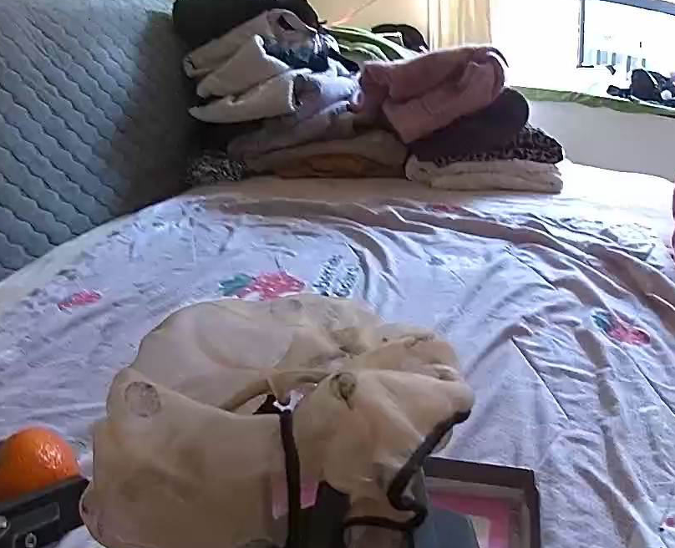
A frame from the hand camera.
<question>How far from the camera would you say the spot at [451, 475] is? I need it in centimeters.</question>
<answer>Roughly 34.1cm from the viewpoint.</answer>
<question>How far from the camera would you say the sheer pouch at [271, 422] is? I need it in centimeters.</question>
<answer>Roughly 9.7cm from the viewpoint.</answer>
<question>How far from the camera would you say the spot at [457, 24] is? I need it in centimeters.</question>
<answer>Roughly 233.7cm from the viewpoint.</answer>
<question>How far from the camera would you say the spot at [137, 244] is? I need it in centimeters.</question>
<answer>Roughly 85.3cm from the viewpoint.</answer>
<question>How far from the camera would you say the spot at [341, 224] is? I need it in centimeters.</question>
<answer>Roughly 89.7cm from the viewpoint.</answer>
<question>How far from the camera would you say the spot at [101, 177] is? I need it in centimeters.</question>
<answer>Roughly 110.1cm from the viewpoint.</answer>
